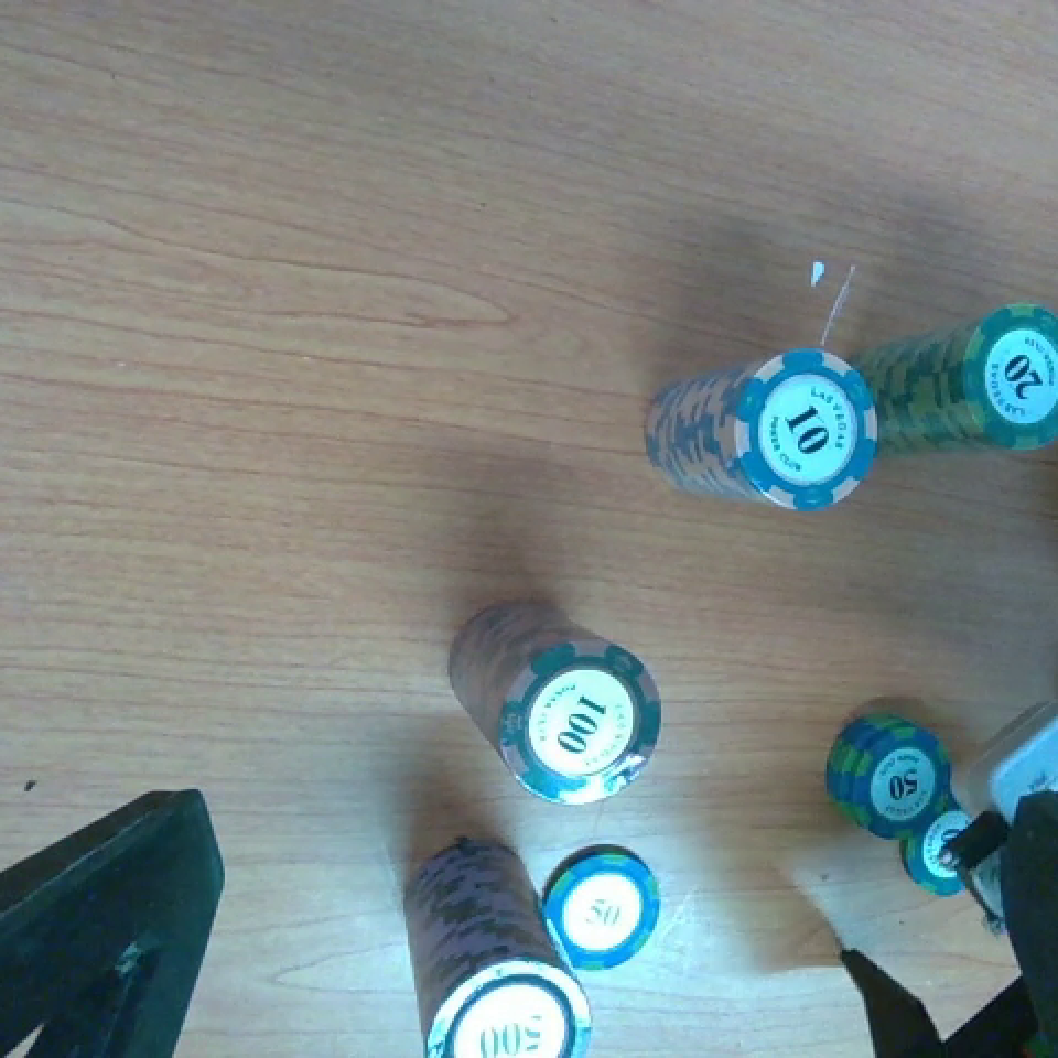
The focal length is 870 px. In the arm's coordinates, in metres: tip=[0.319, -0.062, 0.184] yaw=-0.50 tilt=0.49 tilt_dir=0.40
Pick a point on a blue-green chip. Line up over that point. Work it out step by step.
Blue-green chip: at (600, 898)
Where the gripper would land: (432, 618)
Offset right in the picture: about 0.051 m
Offset up in the picture: about -0.093 m
Picture right, in the arm's axes = (cos(yaw), sin(yaw)) = (cos(-0.50), sin(-0.50)) = (0.878, -0.479)
Picture up, in the arm's axes = (-sin(yaw), cos(yaw)) = (0.479, 0.878)
Move = offset right * picture right + offset up * picture up = 0.051 * (0.878, -0.479) + (-0.093) * (0.479, 0.878) = (0.000, -0.106) m
Target = tip + move = (0.319, -0.062) + (0.000, -0.106) = (0.319, -0.168) m
Distance to move = sqrt(0.000^2 + (-0.106)^2) = 0.106 m
Lined up already (within 0.02 m)? 0.106 >= 0.02, so no
